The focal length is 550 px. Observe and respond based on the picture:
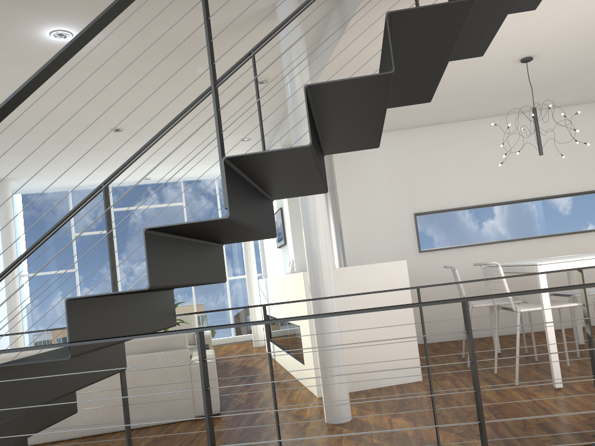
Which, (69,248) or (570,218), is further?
(69,248)

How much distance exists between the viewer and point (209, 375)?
11.5 ft

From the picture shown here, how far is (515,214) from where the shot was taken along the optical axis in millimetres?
5665

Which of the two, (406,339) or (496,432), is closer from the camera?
(496,432)

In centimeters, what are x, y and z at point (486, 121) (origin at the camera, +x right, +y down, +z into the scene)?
(193, -104, 569)

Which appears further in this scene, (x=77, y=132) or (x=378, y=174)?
(x=378, y=174)

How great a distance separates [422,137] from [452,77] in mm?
1454

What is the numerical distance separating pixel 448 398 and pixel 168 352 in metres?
1.74

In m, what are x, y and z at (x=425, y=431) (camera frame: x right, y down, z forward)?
(0.62, 1.01, 2.65)

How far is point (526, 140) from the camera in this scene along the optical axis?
18.5ft

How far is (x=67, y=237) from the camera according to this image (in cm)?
774

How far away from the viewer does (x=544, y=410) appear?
277cm

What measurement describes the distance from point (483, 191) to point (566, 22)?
232 centimetres

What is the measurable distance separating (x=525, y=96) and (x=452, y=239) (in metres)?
1.54

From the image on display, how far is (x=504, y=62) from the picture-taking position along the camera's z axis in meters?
4.11

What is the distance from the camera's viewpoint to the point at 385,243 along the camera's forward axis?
224 inches

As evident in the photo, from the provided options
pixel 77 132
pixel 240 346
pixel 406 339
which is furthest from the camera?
pixel 240 346

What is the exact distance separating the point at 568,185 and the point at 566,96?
2.91 feet

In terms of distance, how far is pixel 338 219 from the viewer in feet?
16.2

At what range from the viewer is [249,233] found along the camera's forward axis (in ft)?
6.76

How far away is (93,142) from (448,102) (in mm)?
3478

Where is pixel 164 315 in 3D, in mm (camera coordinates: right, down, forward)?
(-554, 385, 2298)

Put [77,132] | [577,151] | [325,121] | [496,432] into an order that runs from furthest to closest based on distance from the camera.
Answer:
[577,151], [77,132], [496,432], [325,121]
